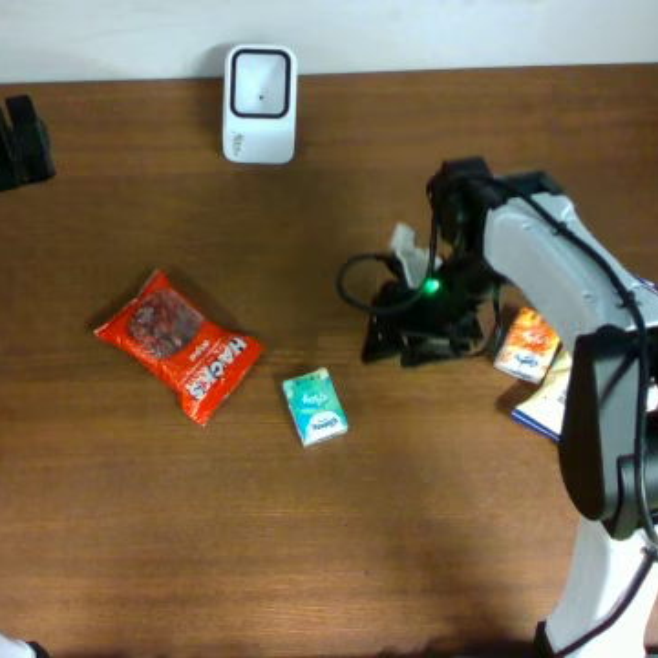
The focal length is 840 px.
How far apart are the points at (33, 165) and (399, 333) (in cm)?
36.2
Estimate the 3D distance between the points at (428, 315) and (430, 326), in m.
0.012
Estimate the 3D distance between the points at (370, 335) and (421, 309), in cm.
7.8
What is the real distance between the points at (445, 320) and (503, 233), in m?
0.161
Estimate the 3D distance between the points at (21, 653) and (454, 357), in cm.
48.2
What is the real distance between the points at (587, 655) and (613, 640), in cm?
2.5
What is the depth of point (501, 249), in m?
0.654
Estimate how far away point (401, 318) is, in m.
0.795
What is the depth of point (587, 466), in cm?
52.9
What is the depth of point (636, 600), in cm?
59.9
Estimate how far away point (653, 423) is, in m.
0.527
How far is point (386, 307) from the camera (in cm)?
82.7
